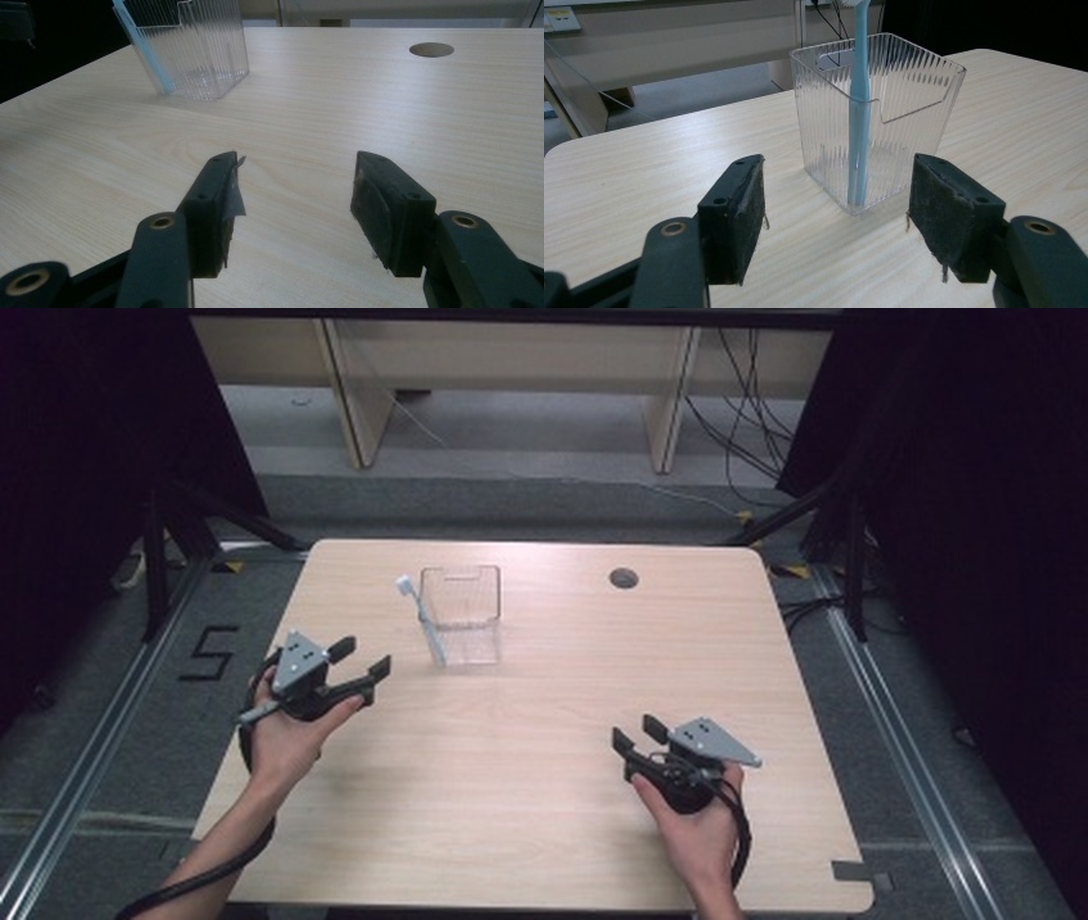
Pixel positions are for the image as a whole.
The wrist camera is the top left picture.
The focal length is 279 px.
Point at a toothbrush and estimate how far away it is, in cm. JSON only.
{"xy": [144, 51], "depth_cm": 31.5}
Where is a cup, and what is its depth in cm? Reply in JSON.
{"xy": [192, 51], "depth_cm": 28.7}
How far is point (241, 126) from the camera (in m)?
0.274
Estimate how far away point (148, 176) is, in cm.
23.7
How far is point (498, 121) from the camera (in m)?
0.225
